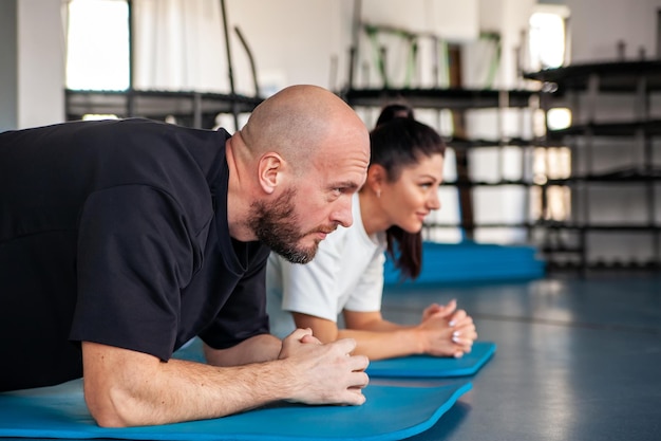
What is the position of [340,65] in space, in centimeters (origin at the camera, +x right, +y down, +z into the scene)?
(11, -165, 967)

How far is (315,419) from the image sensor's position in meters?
1.82

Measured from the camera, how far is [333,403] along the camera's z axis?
192 cm

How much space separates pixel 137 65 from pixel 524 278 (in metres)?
4.55

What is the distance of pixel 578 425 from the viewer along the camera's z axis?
2008 mm

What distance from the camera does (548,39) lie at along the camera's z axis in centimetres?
1070

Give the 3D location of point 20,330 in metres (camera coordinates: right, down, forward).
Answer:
(-0.60, 0.21, 1.77)

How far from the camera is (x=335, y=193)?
1770mm

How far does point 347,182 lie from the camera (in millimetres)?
1770

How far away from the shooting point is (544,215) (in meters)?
6.80

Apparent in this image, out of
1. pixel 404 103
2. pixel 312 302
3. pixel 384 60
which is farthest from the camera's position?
pixel 384 60

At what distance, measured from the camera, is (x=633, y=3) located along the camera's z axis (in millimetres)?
7090

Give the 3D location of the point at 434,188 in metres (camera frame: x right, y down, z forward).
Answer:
(0.31, -0.10, 2.73)

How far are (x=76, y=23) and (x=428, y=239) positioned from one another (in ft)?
12.6

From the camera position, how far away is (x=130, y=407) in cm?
162

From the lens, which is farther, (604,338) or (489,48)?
(489,48)

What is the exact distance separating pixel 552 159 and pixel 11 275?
8398 mm

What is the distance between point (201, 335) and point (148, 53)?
7236 millimetres

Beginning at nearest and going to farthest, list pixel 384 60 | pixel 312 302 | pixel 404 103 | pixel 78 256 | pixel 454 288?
1. pixel 78 256
2. pixel 312 302
3. pixel 404 103
4. pixel 454 288
5. pixel 384 60

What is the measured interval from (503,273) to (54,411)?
4.80 metres

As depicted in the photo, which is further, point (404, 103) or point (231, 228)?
point (404, 103)

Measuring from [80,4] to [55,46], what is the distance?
4.77 meters
